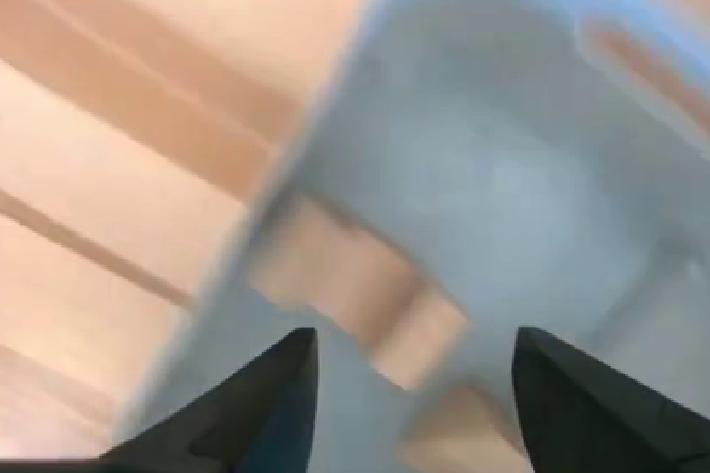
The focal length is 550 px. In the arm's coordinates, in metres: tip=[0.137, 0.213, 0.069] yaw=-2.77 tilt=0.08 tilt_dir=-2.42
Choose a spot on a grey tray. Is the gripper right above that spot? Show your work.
Grey tray: at (528, 205)
Going straight down, the gripper lands at: (373, 233)
Error right in the picture ~ 0.055 m
Error up in the picture ~ 0.008 m
Picture right, in the arm's axes = (cos(yaw), sin(yaw)) = (cos(-2.77), sin(-2.77)) = (-0.932, -0.363)
Picture up, in the arm's axes = (-sin(yaw), cos(yaw)) = (0.363, -0.932)
Move = error right * picture right + error up * picture up = 0.055 * (-0.932, -0.363) + 0.008 * (0.363, -0.932) = (-0.048, -0.027) m
New position = tip + move = (0.137, 0.213) + (-0.048, -0.027) = (0.089, 0.186) m
Length of the move = sqrt((-0.048)**2 + (-0.027)**2) = 0.055 m
Lined up (within 0.02 m)? 0.055 >= 0.02, so no
